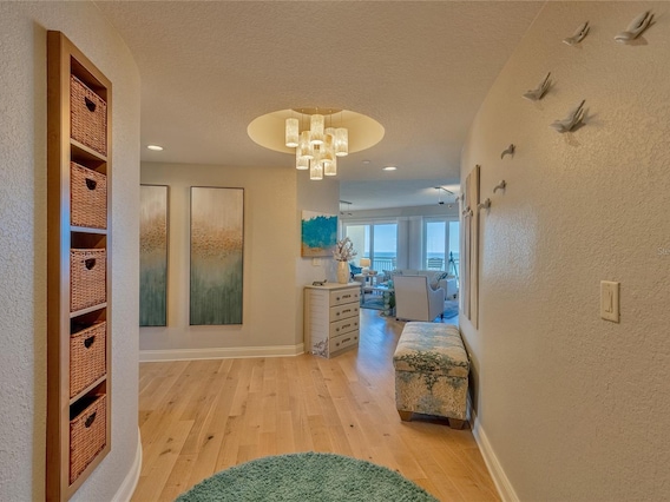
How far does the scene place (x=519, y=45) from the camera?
163cm

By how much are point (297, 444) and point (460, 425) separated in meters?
1.16

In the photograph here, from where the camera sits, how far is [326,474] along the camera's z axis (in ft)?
6.33

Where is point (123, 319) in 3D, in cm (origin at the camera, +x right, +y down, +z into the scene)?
(-102, 33, 161)

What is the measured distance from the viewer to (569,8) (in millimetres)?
1243

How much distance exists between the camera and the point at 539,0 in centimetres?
137

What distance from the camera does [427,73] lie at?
1.90m

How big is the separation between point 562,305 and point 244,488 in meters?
1.74

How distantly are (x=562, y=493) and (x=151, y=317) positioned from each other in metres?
3.88

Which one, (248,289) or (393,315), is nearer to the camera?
(248,289)

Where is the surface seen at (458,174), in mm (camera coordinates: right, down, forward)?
(1632, -1013, 4639)

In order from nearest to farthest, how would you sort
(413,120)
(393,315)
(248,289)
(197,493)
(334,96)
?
(197,493), (334,96), (413,120), (248,289), (393,315)

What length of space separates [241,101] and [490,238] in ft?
5.96

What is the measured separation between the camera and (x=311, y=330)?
4238mm

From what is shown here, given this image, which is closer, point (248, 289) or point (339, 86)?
point (339, 86)

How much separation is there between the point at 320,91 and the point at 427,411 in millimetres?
2290

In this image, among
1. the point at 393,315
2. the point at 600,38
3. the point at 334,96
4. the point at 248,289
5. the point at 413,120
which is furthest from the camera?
the point at 393,315

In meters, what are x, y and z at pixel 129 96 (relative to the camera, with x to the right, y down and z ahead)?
(-1.03, -0.78, 1.68)

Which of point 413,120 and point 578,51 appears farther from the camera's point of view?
point 413,120

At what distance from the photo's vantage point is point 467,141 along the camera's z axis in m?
2.91

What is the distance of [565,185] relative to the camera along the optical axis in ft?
4.11

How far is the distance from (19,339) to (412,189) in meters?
6.73

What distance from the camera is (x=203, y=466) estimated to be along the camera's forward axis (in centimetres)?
198
